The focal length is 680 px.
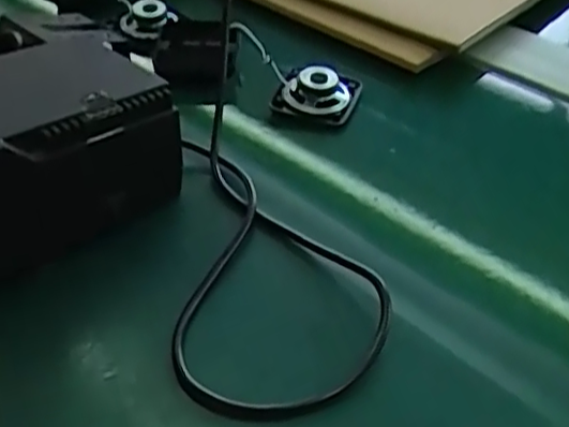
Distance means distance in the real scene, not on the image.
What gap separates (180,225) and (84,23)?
199 millimetres

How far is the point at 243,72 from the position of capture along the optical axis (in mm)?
626

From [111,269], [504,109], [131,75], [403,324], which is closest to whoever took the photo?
[403,324]

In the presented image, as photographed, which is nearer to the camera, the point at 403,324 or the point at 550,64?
the point at 403,324

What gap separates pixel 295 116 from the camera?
1.857ft

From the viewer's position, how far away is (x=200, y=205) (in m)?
0.487

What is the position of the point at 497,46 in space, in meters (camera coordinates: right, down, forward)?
(0.196, -0.153, 0.630)

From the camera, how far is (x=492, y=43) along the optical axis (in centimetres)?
62.9

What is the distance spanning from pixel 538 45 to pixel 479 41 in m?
0.070

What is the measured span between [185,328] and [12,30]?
277 millimetres

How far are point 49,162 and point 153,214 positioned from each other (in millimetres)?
86

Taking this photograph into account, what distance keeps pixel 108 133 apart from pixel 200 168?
104 millimetres

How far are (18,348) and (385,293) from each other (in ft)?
0.840

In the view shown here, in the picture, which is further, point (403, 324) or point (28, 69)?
point (28, 69)

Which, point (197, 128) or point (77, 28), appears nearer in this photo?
point (197, 128)

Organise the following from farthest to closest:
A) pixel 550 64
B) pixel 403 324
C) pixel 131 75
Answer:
pixel 550 64 → pixel 131 75 → pixel 403 324

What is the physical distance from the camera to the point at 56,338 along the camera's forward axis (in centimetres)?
47.1

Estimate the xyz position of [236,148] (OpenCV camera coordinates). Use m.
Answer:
(-0.035, -0.048, 0.504)

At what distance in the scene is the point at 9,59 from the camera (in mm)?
462

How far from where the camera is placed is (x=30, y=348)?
471 mm

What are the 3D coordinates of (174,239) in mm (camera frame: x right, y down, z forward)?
(-76, 18, 474)

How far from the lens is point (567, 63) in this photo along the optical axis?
63.6 cm

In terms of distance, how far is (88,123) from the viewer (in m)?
0.397
